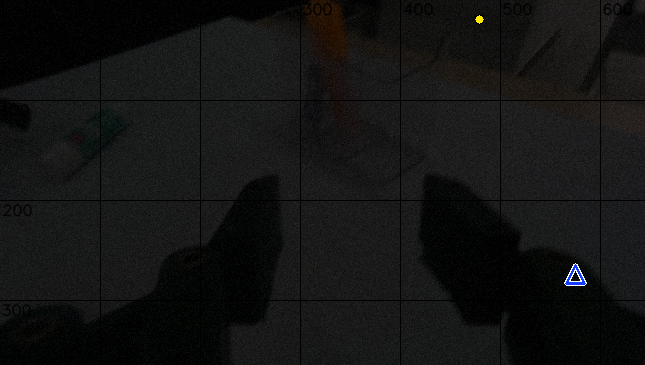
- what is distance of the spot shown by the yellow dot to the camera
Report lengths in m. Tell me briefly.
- It's roughly 1.459 meters from the lens.
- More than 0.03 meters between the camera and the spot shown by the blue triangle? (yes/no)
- Yes.
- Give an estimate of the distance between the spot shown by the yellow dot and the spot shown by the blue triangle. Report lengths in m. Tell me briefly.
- Close to 1.715 meters.
